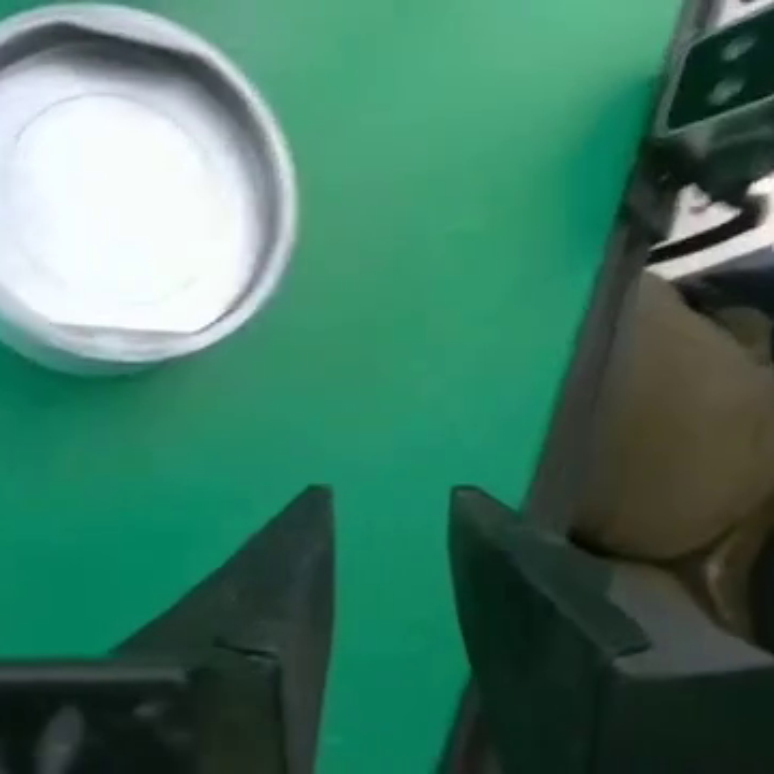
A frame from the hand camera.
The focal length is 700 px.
> From the tips of the fingers, how far is it to the can @ (106, 175)? (Unit: millimeters)
81
